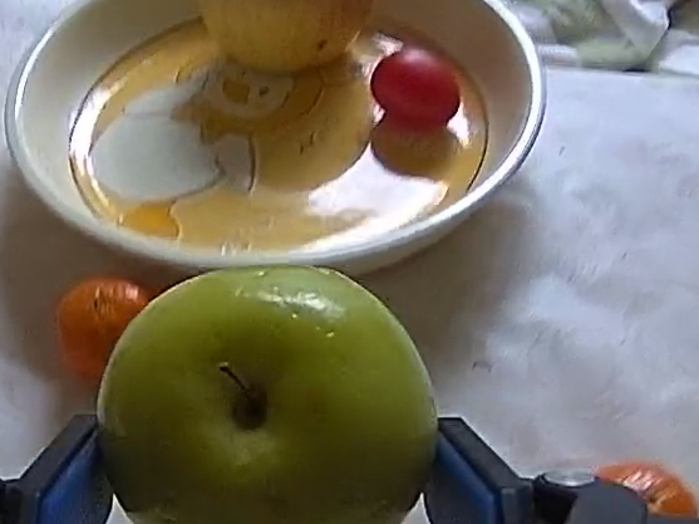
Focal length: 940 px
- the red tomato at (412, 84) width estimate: 3 cm
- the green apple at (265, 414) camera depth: 11 cm
